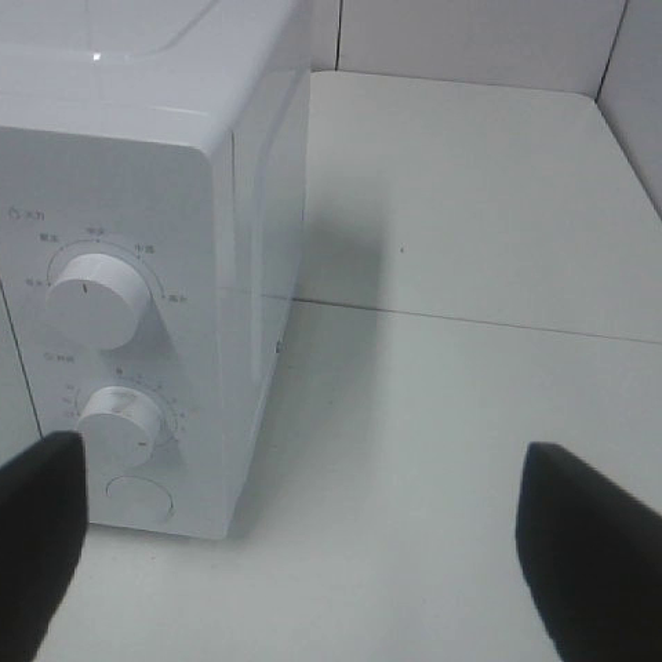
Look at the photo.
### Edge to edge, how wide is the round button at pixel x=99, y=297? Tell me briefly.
The real width of the round button at pixel x=99, y=297 is roughly 0.034 m.

